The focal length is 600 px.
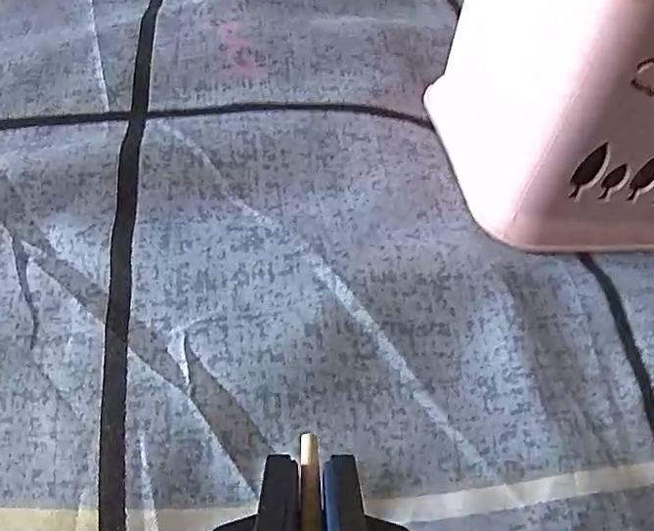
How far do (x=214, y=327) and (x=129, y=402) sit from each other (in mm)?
32

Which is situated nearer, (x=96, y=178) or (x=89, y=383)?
(x=89, y=383)

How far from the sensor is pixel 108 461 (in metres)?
0.137

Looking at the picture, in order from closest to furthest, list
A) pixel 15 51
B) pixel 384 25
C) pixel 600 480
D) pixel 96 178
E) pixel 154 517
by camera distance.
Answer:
pixel 154 517
pixel 600 480
pixel 96 178
pixel 15 51
pixel 384 25

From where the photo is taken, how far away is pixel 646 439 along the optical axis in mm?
165

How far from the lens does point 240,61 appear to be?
247 millimetres

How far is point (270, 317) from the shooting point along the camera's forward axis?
0.558 ft

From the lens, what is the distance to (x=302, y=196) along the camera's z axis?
0.667ft

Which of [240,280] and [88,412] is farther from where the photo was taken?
[240,280]

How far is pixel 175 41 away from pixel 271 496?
21.6 cm

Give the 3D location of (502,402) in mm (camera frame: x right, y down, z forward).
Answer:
(51, 39, 165)

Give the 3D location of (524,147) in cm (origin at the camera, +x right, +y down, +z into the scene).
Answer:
(6.6, -4.0, 19.1)

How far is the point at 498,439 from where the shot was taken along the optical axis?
159 mm

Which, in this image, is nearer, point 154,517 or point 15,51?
point 154,517

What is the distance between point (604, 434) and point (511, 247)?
73mm

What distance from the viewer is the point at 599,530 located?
0.144 m

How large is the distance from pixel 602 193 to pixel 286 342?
12.5 cm

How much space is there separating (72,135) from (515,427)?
0.182m

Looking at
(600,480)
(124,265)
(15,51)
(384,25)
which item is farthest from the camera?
(384,25)

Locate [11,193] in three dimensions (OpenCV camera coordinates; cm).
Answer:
(-10.8, -2.7, 18.6)

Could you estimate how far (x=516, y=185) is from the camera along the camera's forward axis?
20.1 cm

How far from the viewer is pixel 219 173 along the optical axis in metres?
0.203

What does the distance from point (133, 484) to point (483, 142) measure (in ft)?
0.543
